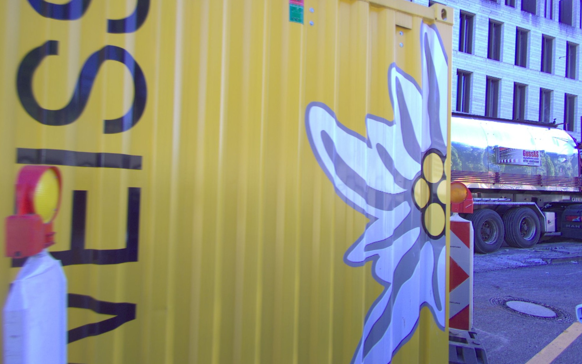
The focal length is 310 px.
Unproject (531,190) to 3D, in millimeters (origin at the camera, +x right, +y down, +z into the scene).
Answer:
(7286, 256, 9342)

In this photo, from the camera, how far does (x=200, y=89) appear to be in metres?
1.42

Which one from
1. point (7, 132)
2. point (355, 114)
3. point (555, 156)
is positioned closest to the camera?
point (7, 132)

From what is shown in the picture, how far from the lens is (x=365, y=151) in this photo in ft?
6.34

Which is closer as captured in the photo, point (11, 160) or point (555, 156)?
point (11, 160)

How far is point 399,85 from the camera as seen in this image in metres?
2.06

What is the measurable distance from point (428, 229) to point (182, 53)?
669cm

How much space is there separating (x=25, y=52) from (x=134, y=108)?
0.47 metres

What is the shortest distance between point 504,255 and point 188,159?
7822 mm

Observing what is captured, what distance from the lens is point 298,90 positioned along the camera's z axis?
1667 millimetres

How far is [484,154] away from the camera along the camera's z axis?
25.8 feet

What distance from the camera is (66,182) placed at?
1.28 meters

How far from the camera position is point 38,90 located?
135 cm

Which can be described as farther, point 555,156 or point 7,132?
point 555,156

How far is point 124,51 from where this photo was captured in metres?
1.46

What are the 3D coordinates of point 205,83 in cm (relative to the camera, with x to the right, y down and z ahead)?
(-39, -43, 141)

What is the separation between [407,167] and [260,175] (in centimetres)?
111

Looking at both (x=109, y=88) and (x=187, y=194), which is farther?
(x=187, y=194)

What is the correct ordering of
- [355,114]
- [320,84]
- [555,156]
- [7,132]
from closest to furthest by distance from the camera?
[7,132], [320,84], [355,114], [555,156]

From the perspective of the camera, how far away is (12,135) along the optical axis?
125cm

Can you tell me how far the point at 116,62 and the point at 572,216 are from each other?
11771 mm

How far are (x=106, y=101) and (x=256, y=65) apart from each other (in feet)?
2.20

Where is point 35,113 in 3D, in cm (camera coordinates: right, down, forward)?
(-108, -28, 131)
